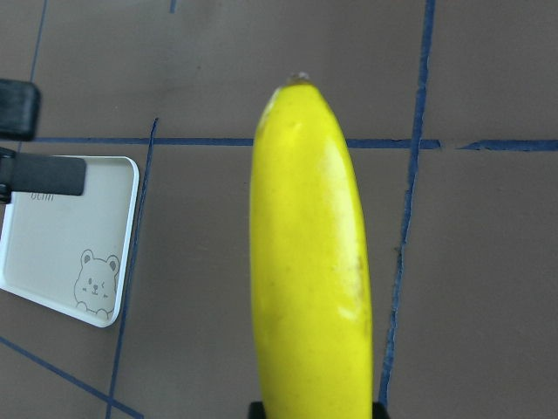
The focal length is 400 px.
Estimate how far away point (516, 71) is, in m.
0.376
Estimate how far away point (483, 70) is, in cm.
39.1
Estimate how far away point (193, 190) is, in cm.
56.9
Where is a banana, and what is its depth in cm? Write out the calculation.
Pixel: (309, 259)
Edges: (250, 250), (365, 245)
Apparent size = √((365 − 250)² + (250 − 245)²) = 115 px
Actual size ≈ 3.4 cm
Distance = focal length × actual size / apparent size = 400 × 3.4 / 115 = 11.8 cm
